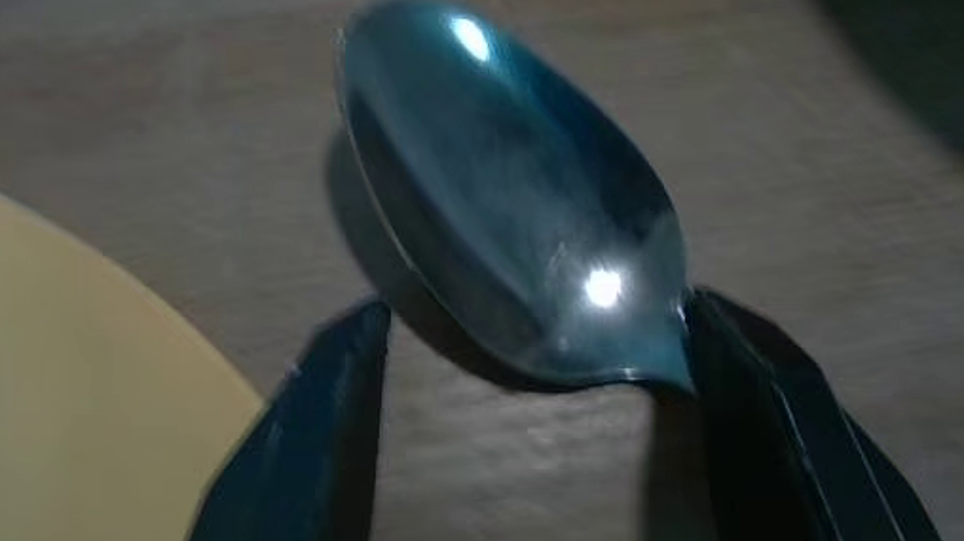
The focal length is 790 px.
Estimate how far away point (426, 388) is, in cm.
10.6
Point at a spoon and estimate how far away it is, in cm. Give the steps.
Position in the image: (532, 217)
Edges: (360, 18), (675, 385)
Span in the image = √((675 − 360)² + (385 − 18)²) = 484 px
Real span ≈ 6.6 cm
Distance = focal length × real span ÷ span in the image = 790 × 6.6 ÷ 484 = 10.8 cm
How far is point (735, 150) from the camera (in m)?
0.124
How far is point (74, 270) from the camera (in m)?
0.100
